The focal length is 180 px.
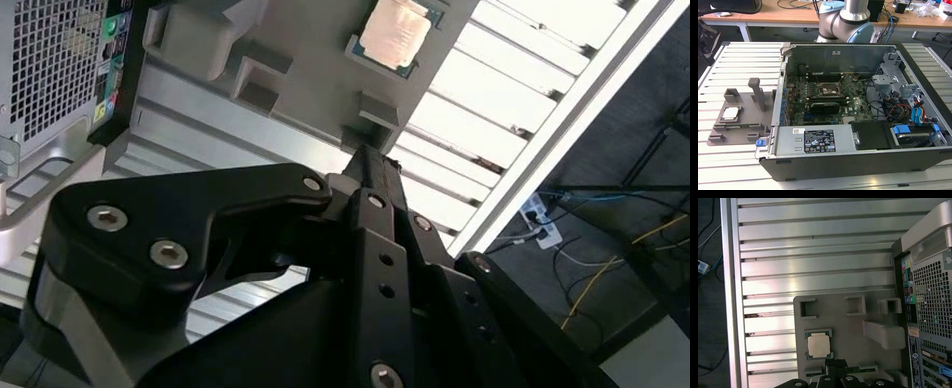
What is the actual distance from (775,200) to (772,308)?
236mm

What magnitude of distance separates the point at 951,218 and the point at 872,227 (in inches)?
7.26

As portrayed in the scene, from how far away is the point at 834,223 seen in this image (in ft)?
1.268

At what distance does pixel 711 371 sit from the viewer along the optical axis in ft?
3.709

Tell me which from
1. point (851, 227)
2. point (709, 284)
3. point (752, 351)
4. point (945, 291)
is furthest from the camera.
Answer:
point (709, 284)

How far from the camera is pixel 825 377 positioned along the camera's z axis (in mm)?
111

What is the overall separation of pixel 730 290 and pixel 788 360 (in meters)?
0.192

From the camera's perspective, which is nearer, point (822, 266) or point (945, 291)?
point (945, 291)

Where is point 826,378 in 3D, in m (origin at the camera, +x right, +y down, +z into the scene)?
(0.001, 0.055, 0.110)

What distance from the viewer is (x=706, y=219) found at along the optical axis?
120.3 centimetres

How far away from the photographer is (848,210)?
0.389m

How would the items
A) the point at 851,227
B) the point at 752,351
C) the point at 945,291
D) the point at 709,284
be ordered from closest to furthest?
the point at 945,291 < the point at 752,351 < the point at 851,227 < the point at 709,284

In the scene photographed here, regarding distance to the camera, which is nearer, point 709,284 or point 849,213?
point 849,213

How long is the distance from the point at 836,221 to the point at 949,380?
35.0 cm

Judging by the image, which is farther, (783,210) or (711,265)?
(711,265)

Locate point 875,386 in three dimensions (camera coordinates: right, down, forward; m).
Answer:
(0.031, 0.057, 0.104)

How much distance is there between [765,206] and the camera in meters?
0.386

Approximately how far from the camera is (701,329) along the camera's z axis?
114.9 centimetres

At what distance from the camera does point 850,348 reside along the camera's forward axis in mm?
361

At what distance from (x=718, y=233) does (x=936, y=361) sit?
4.557 feet

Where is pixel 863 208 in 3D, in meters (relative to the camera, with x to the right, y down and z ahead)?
(0.085, -0.187, 0.390)

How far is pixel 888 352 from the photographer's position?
1.186ft

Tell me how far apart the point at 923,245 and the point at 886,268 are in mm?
102
